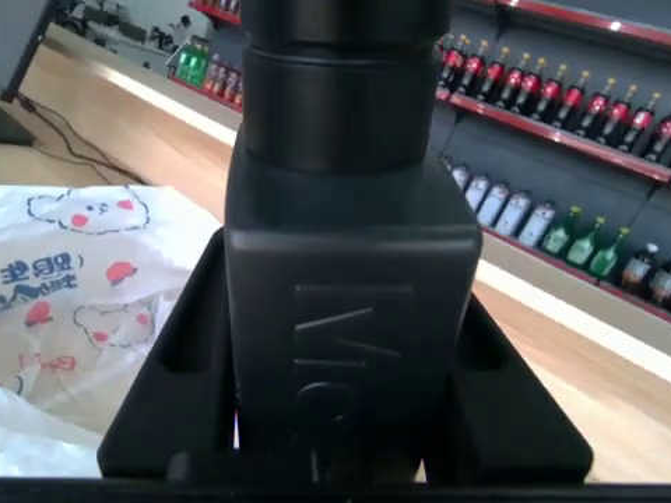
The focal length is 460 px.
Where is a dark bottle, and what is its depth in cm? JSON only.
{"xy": [642, 119], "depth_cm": 164.4}
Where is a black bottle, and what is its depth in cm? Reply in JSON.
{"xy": [492, 81], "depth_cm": 186.9}
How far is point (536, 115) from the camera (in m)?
1.81
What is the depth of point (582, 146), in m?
1.70
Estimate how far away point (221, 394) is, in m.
0.08
